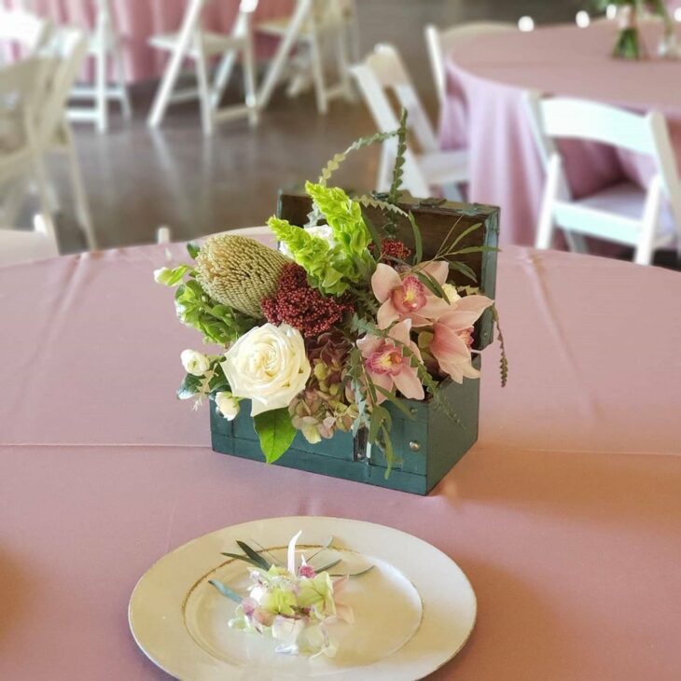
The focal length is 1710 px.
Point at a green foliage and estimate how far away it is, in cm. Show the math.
Location: (397, 173)
Opposite edges: (390, 235), (405, 109)
Span in pixels = sqrt((405 - 390)^2 + (235 - 109)^2) = 127 px
Physical span: about 14.7 cm
Distance = focal length * physical span / span in pixels = 1710 * 14.7 / 127 = 197.9 cm
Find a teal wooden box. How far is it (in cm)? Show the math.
Location: (428, 421)
Opposite edges: (341, 477), (484, 208)
Span in pixels = sqrt((484 - 341)^2 + (477 - 208)^2) = 305 px
Physical span: about 36.1 cm
Distance = focal length * physical span / span in pixels = 1710 * 36.1 / 305 = 202.4 cm
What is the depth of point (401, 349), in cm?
189.3
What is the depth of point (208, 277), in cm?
191.0
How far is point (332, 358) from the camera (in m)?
1.91
